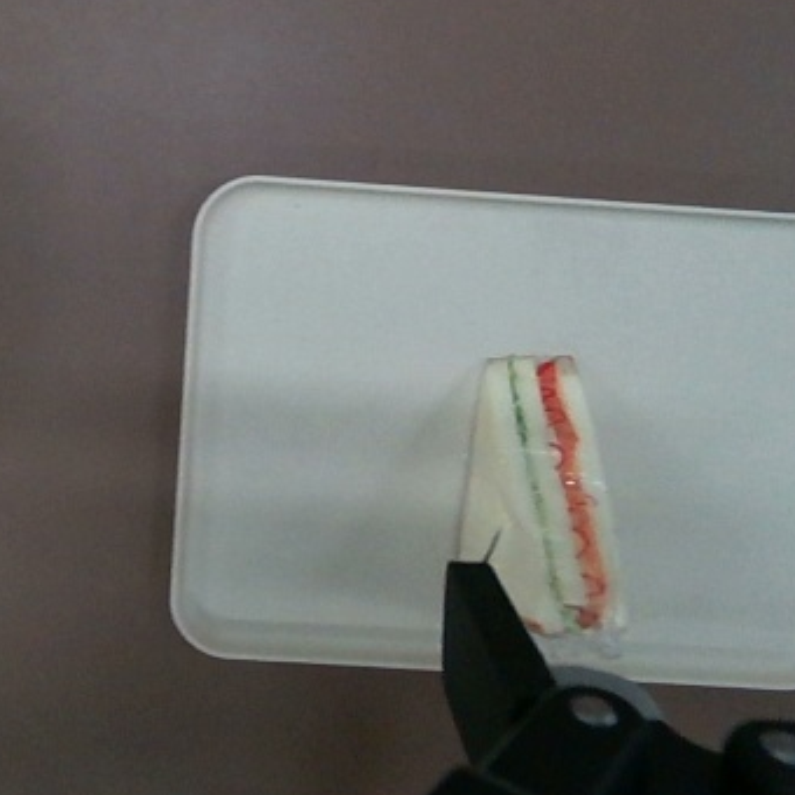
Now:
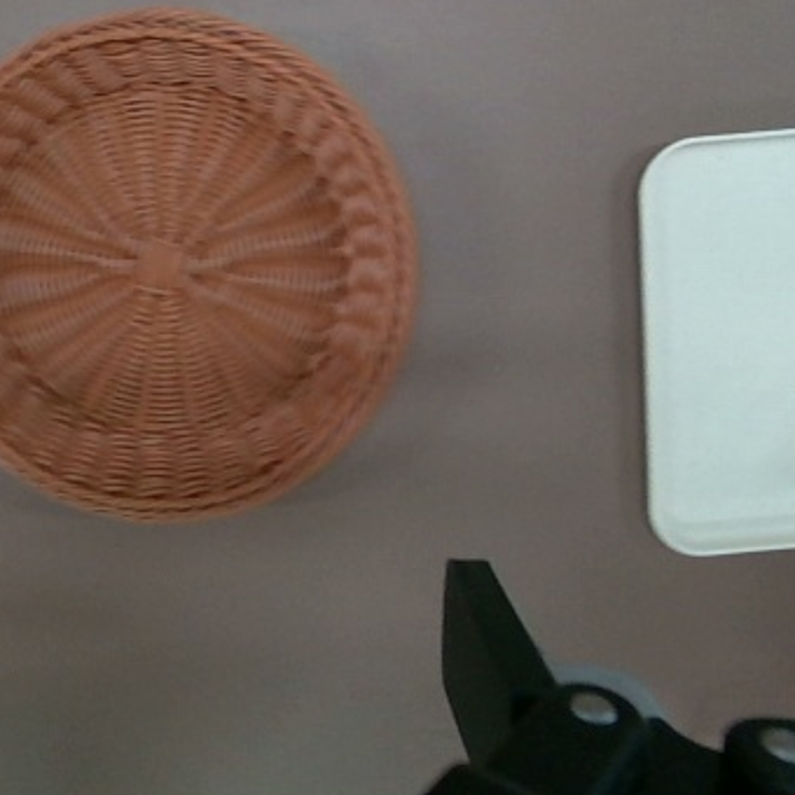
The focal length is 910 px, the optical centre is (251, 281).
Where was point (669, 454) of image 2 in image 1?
[206, 536]
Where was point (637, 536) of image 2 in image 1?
[161, 624]
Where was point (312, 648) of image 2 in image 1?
out of view
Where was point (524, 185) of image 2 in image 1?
[73, 203]
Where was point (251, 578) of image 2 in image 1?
out of view
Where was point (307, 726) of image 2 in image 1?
out of view
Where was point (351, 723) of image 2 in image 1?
out of view
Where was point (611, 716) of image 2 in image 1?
on the gripper
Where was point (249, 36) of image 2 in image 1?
out of view
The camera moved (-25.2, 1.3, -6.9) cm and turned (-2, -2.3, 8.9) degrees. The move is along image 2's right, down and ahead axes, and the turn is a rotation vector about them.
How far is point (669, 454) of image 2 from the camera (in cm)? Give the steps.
Match in image 1: (206, 536)
Lens distortion: small
With the camera's turn undone = (206, 536) rotated by (2, 2.3, -8.9) degrees = (280, 503)
Shift in x = 280 - 669 = -389 px
Pixels from centre = 280 - 251 = 29 px
Depth = (focal length * move right - pixels from centre * move ahead) / shift = (910 * (-25.2) - 29 * (-6.9)) / (-389) = (-22932 - (-200.1)) / (-389) = -22731.9 / (-389) = 58.4 cm
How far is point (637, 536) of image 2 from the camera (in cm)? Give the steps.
Match in image 1: (161, 624)
Lens distortion: small
With the camera's turn undone = (161, 624) rotated by (2, 2.3, -8.9) degrees = (249, 594)
Shift in x = 249 - 637 = -388 px
Pixels from centre = 249 - 251 = -2 px
Depth = (focal length * move right - pixels from centre * move ahead) / shift = (910 * (-25.2) - (-2) * (-6.9)) / (-388) = (-22932 - 13.8) / (-388) = -22945.8 / (-388) = 59.1 cm
